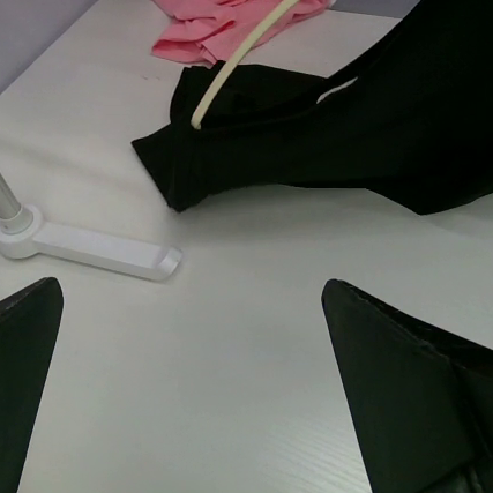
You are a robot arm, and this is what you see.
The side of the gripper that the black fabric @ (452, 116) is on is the right.
